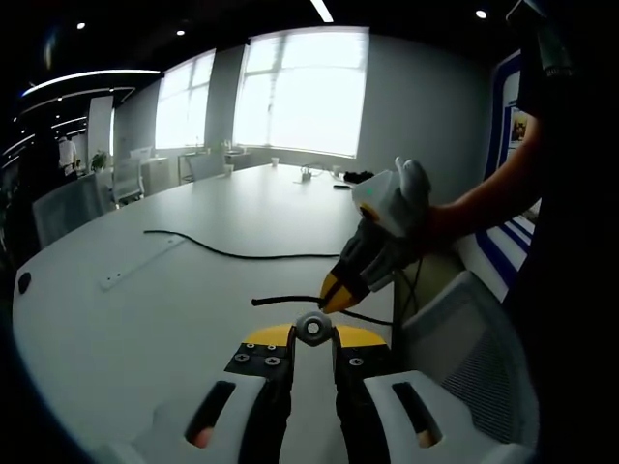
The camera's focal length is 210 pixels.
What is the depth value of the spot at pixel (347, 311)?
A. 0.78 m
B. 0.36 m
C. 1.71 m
B. 0.36 m

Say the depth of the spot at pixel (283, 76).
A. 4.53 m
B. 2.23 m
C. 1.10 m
B. 2.23 m

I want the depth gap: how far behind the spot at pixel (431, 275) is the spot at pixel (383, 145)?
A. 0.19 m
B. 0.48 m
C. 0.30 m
C. 0.30 m

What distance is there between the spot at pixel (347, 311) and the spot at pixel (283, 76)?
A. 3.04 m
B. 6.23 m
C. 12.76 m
A. 3.04 m

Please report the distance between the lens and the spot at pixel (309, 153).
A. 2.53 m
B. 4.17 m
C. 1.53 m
A. 2.53 m

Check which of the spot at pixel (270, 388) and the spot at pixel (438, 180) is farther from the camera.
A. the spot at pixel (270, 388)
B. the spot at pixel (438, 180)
B. the spot at pixel (438, 180)

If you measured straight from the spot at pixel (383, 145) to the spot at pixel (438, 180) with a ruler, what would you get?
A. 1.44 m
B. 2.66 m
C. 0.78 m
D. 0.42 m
C. 0.78 m

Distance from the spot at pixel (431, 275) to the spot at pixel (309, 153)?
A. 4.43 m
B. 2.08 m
B. 2.08 m

